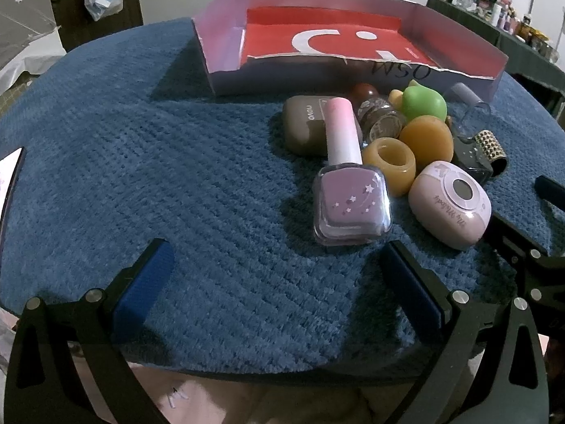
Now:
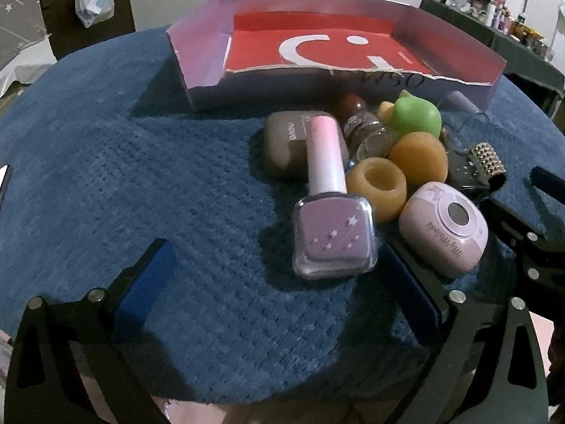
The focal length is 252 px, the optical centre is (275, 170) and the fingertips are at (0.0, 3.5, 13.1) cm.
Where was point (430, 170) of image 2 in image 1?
[437, 150]
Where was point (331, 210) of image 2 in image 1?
[350, 178]
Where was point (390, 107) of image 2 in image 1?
[400, 95]
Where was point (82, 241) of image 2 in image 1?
[103, 216]
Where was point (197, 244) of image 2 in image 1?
[222, 214]
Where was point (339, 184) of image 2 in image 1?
[356, 157]
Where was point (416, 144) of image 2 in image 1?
[425, 126]
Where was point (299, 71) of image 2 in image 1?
[315, 60]
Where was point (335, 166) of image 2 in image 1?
[352, 141]
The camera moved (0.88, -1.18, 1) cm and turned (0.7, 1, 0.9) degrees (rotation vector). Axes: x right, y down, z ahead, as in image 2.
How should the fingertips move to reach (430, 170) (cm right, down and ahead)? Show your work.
Same point in image 1: (437, 150)
Lens distortion: too large to triangulate
Depth by eye ≈ 11.9 cm
Right of the camera ≈ 8.5 cm
Down from the camera ≈ 0.0 cm
From the fingertips = (right, down, depth) - fingertips = (8.5, 0.0, 11.9) - (0.0, 3.5, 13.1) = (8.5, -3.5, -1.2) cm
If I closed now, would that point be between the fingertips? no
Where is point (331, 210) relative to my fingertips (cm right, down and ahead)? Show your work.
Same point in image 1: (350, 178)
Lens distortion: small
Without the rotation = (350, 178) rotated by (-0.7, -1, -0.9) degrees = (345, 180)
Disparity in y = 180 - 210 = -30 px
Pixels from centre = 180 - 170 = 10 px
Depth = (focal length * move down - pixels from centre * move ahead) / disparity = (252 * (-1.18) - 10 * 1) / (-30) = (-297.36 - 10) / (-30) = -307.36 / (-30) = 10.2 cm
Right of the camera = (x - centre x) * depth / focal length = (331 - 275) * 10.2 / 252 = 2.3 cm
Down from the camera = (y - centre y) * depth / focal length = (210 - 170) * 10.2 / 252 = 1.6 cm
From the fingertips = (right, down, depth) - fingertips = (2.3, 1.6, 10.2) - (0.0, 3.5, 13.1) = (2.3, -1.9, -2.9) cm
If I closed now, would that point be between the fingertips? no
